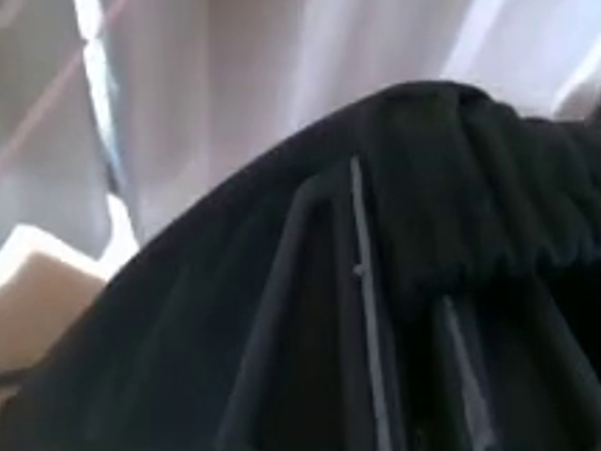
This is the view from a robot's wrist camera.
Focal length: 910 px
Checking: how far is the spot at (569, 34) from my camera right now?
Options: 1169 millimeters | 594 millimeters
Answer:
1169 millimeters
the camera and the spot at (304, 34) more than 400 millimeters apart?
Options: No | Yes
Answer:
Yes
What distance separates the spot at (190, 182) from the camera?
Options: 669 millimeters | 1304 millimeters | 2543 millimeters
Answer:
1304 millimeters
Work out how far the spot at (59, 48) is from the camera's viewpoint.
Options: 914 millimeters | 301 millimeters | 524 millimeters | 1593 millimeters
Answer:
914 millimeters
Which is farther from the spot the photo was taken from, the spot at (76, 140) or the spot at (104, 226)?
Options: the spot at (104, 226) | the spot at (76, 140)
Answer:
the spot at (104, 226)
Distance of the spot at (165, 115) from the lens?
Options: 583 millimeters | 1102 millimeters
Answer:
1102 millimeters
How far from the spot at (569, 34) is the spot at (165, 115)?
Options: 1047 millimeters | 527 millimeters | 265 millimeters
Answer:
527 millimeters
